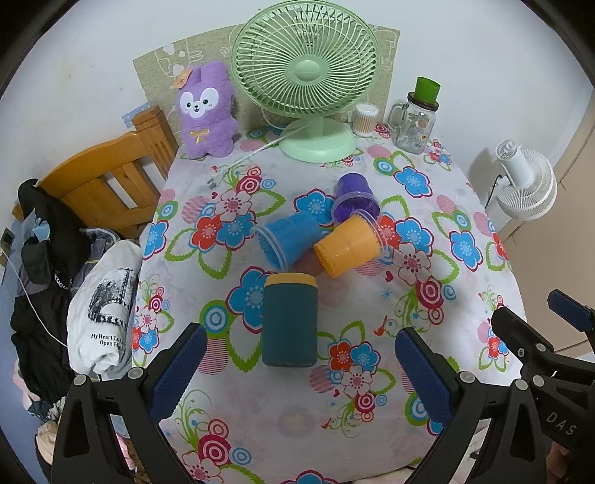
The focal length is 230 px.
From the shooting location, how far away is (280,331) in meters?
0.249

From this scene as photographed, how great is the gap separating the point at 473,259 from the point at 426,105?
33.1 centimetres

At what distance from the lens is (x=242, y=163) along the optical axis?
45.7 centimetres

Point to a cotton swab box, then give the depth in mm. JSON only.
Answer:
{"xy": [364, 119], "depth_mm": 448}

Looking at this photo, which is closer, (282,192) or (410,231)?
(410,231)

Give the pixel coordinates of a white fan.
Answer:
(528, 182)

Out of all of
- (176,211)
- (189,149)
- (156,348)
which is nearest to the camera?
(156,348)

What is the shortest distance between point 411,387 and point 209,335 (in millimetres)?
297

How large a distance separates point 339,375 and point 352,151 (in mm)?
442

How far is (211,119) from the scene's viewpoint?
1.275 feet

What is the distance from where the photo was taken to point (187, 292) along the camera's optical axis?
32.8 cm

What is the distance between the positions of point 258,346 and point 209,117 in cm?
44.5

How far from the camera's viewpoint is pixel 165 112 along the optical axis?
0.418m

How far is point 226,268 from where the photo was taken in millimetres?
345

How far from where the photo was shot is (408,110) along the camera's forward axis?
1.256ft

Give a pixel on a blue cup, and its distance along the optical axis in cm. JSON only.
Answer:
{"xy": [288, 240], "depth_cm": 29.4}

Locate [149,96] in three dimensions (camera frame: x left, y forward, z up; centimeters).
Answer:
(36.8, 36.2, 39.9)

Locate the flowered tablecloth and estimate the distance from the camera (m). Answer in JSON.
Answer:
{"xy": [372, 428], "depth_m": 0.232}

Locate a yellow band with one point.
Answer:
(290,280)

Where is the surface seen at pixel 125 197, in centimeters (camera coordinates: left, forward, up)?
(61.5, 61.1, 22.0)

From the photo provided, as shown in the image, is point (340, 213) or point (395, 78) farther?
point (395, 78)

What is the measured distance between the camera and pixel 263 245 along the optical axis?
0.329m

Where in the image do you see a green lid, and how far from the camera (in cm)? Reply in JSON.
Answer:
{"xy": [427, 91], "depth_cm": 32.4}
